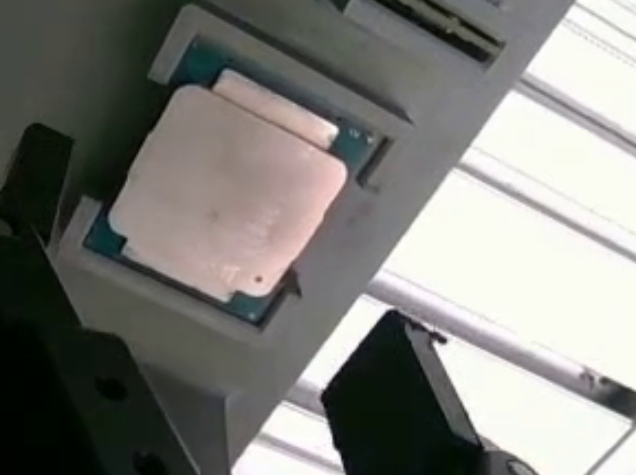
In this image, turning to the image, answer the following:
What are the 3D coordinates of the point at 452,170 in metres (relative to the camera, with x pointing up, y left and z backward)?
(0.016, -0.031, -0.221)

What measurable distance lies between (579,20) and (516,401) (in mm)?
105

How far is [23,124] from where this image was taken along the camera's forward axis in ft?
0.631

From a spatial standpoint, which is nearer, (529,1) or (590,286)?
(529,1)

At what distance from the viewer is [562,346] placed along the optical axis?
0.250 m

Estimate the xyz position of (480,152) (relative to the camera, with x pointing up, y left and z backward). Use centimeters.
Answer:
(2.0, -3.8, -22.1)

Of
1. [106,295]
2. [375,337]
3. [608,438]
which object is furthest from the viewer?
[608,438]

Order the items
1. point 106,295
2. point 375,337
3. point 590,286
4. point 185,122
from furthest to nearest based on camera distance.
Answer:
1. point 590,286
2. point 106,295
3. point 185,122
4. point 375,337

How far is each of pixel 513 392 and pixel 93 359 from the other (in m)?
0.189

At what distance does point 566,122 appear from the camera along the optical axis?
0.726 ft

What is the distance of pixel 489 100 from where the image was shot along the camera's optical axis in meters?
0.207

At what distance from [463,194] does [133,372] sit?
0.150 m

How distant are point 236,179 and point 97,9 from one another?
0.154 ft

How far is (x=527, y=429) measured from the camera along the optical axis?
0.262 metres

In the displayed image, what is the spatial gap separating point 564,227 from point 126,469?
0.592ft

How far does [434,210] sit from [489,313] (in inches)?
1.41

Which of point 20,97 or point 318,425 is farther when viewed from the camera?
point 318,425

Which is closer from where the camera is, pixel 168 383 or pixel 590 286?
pixel 168 383

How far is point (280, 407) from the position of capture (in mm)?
246

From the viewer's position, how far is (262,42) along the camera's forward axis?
183 millimetres

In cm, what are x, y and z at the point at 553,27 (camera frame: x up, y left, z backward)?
(4.5, -4.9, -20.2)

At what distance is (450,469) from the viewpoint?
12.2 centimetres

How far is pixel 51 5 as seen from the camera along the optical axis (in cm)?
18.3
